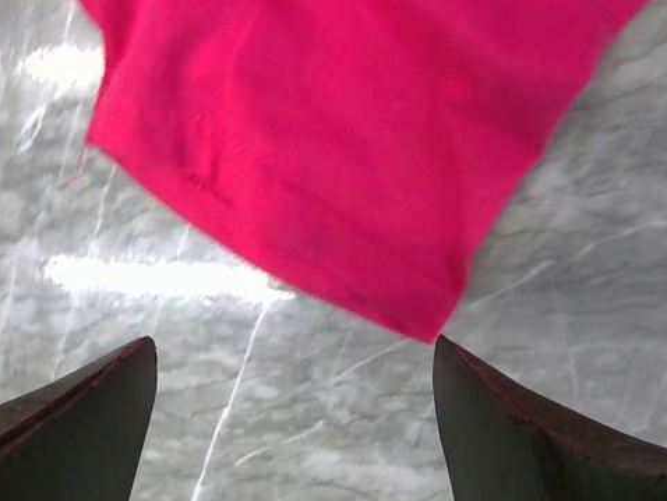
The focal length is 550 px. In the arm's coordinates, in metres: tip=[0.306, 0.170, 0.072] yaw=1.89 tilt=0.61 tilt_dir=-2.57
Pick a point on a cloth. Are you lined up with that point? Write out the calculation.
Cloth: at (342, 113)
Spot straight below the gripper: (327, 291)
Offset right in the picture ≈ 0.005 m
Offset up in the picture ≈ 0.063 m
Picture right, in the arm's axes = (cos(yaw), sin(yaw)) = (cos(1.89), sin(1.89)) = (-0.314, 0.949)
Picture up, in the arm's axes = (-sin(yaw), cos(yaw)) = (-0.949, -0.314)
Move = offset right × picture right + offset up × picture up = 0.005 × (-0.314, 0.949) + 0.063 × (-0.949, -0.314) = (-0.061, -0.015) m
Target = tip + move = (0.306, 0.170) + (-0.061, -0.015) = (0.245, 0.155) m
Distance to move = √((-0.061)² + (-0.015)²) = 0.063 m
Lined up (within 0.02 m)? 0.063 ≥ 0.02, so no
